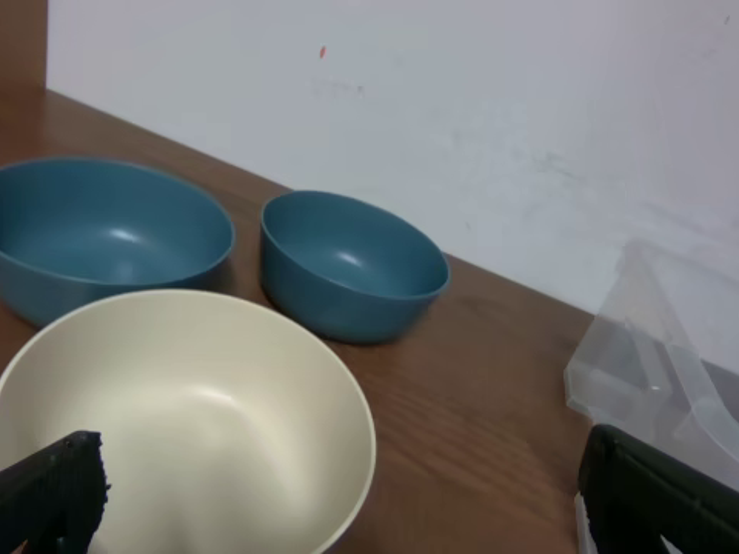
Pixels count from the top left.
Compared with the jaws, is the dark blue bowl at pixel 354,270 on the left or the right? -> It's right for the dark blue bowl at pixel 354,270.
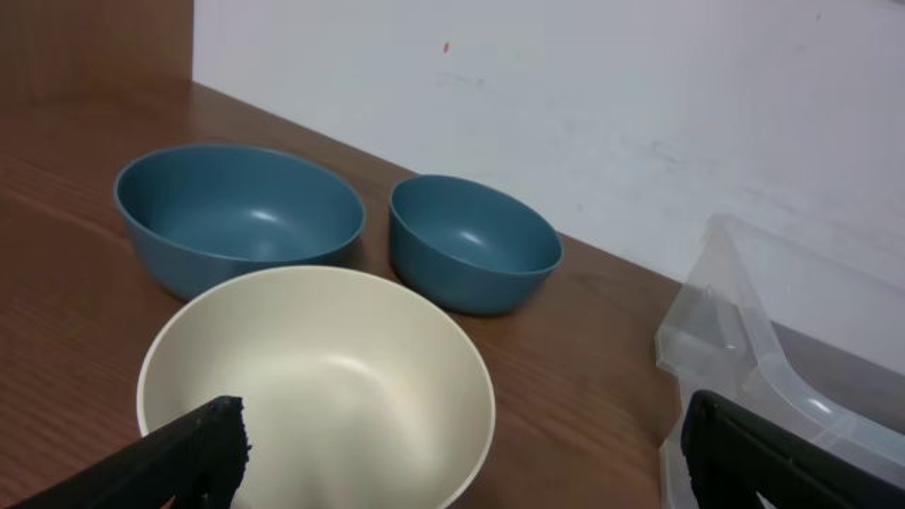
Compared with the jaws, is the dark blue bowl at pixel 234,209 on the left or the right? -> It's left for the dark blue bowl at pixel 234,209.
